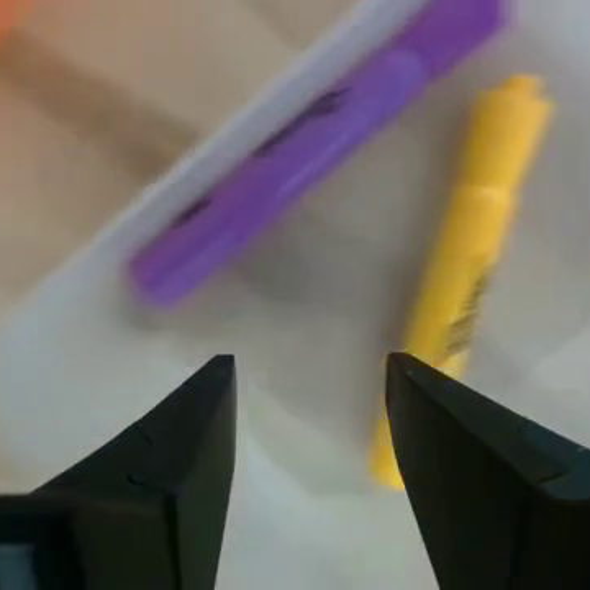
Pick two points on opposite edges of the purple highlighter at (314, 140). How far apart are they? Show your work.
Actual span ≈ 1.6 cm
Endpoints: (297, 120), (336, 166)
Apparent span = √((336 − 297)² + (166 − 120)²) = 60 px
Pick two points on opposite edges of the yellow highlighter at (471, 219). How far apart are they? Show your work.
Actual span ≈ 1.7 cm
Endpoints: (447, 211), (506, 231)
Apparent span = √((506 − 447)² + (231 − 211)²) = 62 px
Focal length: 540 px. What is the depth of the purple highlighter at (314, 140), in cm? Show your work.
Depth = focal length × actual span ÷ apparent span = 540 × 1.6 ÷ 60 = 14.4 cm
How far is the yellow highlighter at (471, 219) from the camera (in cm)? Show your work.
Depth = focal length × actual span ÷ apparent span = 540 × 1.7 ÷ 62 = 14.8 cm
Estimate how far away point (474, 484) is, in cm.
7.2
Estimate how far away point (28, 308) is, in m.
0.167
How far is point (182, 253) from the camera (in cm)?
14.5
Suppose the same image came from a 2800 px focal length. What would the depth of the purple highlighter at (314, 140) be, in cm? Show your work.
Depth = focal length × actual span ÷ apparent span = 2800 × 1.6 ÷ 60 = 74.7 cm
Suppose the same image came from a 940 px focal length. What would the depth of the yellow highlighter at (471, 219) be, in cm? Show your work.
Depth = focal length × actual span ÷ apparent span = 940 × 1.7 ÷ 62 = 25.8 cm
